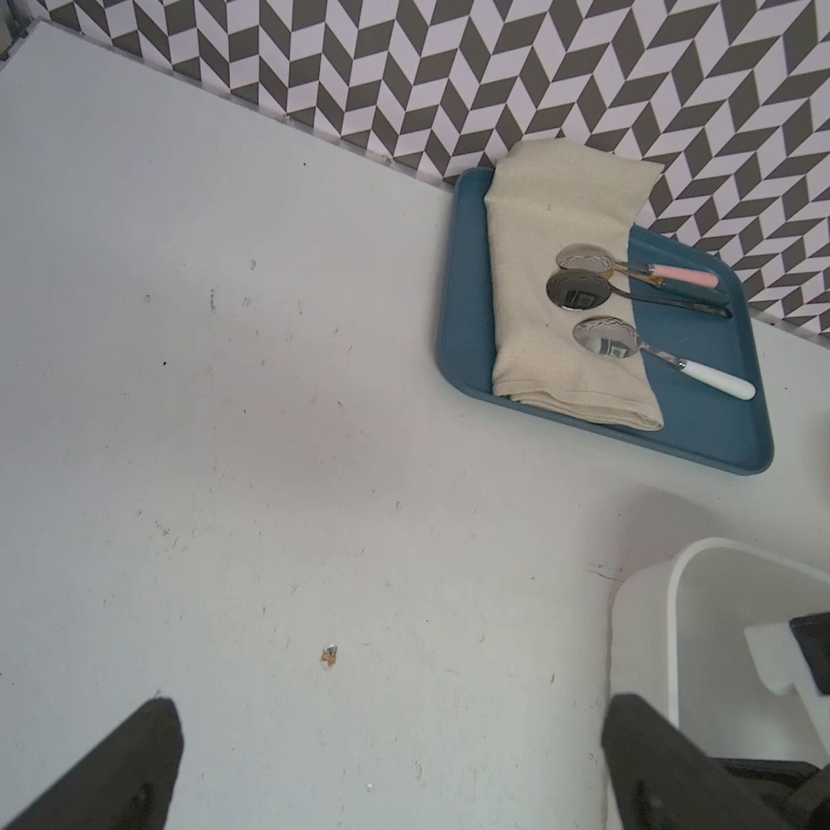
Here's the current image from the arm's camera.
Q1. how to center the jaws on the cloth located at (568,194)? left or right, up or down, how much
[mm] Roughly is fine.
A1. 194 mm right, 76 mm up.

Q2. How far does the cloth lie from the point of view of this shot, in mm? Roughly is fine.
A2. 416 mm.

